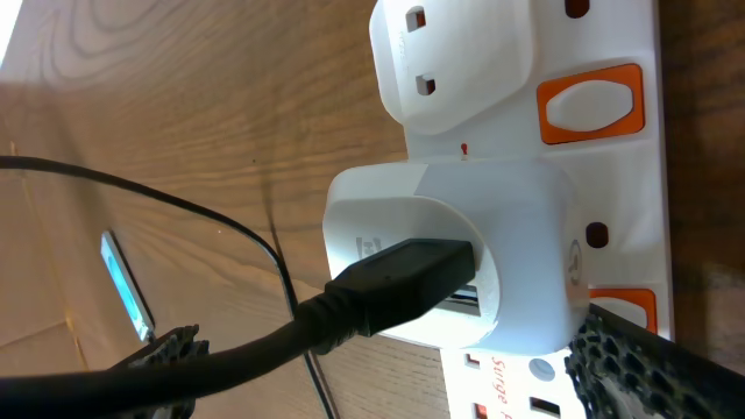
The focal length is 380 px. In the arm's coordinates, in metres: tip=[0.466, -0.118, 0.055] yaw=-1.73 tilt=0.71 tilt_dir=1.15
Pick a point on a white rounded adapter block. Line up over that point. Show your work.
White rounded adapter block: at (497, 204)
Going straight down, the gripper lands at: (387, 332)
Error right in the image ~ 0.026 m
Error up in the image ~ 0.039 m
Image right, in the arm's axes = (cos(yaw), sin(yaw)) = (cos(-1.73), sin(-1.73)) = (-0.159, -0.987)
Image up, in the arm's axes = (-sin(yaw), cos(yaw)) = (0.987, -0.159)
Move = error right * image right + error up * image up = 0.026 * (-0.159, -0.987) + 0.039 * (0.987, -0.159) = (0.034, -0.032) m
Target = tip + move = (0.466, -0.118) + (0.034, -0.032) = (0.500, -0.150) m
Distance to move = sqrt(0.034**2 + (-0.032)**2) = 0.047 m
Lined up already (within 0.02 m)? 0.047 >= 0.02, so no
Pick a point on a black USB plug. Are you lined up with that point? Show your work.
Black USB plug: at (391, 286)
Going straight down, the gripper lands at: (387, 332)
Error right in the image ~ 0.021 m
Error up in the image ~ 0.031 m
Image right, in the arm's axes = (cos(yaw), sin(yaw)) = (cos(-1.73), sin(-1.73)) = (-0.159, -0.987)
Image up, in the arm's axes = (-sin(yaw), cos(yaw)) = (0.987, -0.159)
Move = error right * image right + error up * image up = 0.021 * (-0.159, -0.987) + 0.031 * (0.987, -0.159) = (0.027, -0.026) m
Target = tip + move = (0.466, -0.118) + (0.027, -0.026) = (0.493, -0.144) m
Distance to move = sqrt(0.027**2 + (-0.026)**2) = 0.037 m
Lined up (within 0.02 m)? 0.037 >= 0.02, so no
